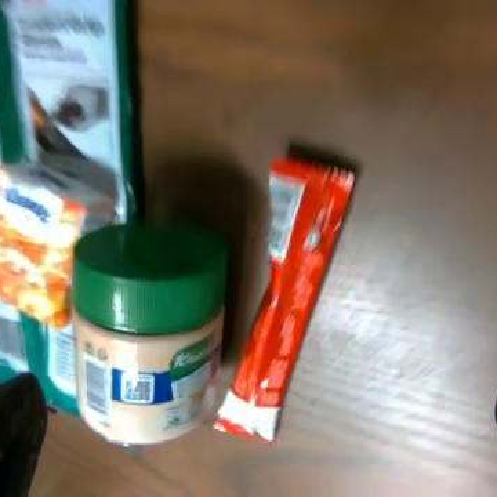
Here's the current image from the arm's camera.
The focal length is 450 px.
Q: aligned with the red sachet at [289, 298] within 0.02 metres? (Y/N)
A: N
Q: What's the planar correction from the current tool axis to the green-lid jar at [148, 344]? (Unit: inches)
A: You'd move 1.8 inches to the left and 1.4 inches down.
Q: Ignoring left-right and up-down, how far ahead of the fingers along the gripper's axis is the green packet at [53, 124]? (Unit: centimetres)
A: 15.6 centimetres in the pointing direction.
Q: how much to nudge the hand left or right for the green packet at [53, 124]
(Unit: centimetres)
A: Around 10.7 centimetres to the left.
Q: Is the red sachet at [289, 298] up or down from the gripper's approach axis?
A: In the gripper frame, pointing straight at the red sachet at [289, 298] requires the gripper to move down.
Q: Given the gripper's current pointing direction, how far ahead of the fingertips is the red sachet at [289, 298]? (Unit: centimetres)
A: About 9.7 centimetres, forward only.
